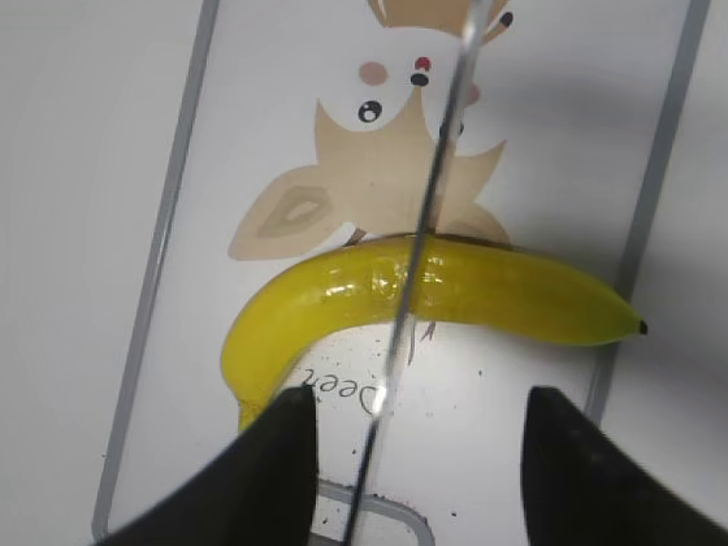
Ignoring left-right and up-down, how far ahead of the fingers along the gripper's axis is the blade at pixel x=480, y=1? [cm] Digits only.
19.9
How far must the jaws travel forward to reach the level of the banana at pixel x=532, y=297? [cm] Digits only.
12.6
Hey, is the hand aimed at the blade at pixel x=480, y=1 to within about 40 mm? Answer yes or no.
no
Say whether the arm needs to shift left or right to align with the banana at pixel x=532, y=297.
right
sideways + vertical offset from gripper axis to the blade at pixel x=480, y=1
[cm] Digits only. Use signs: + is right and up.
(2.9, 7.8)
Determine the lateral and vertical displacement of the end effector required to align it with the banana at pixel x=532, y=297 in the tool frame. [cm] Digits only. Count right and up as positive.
(4.6, -2.9)
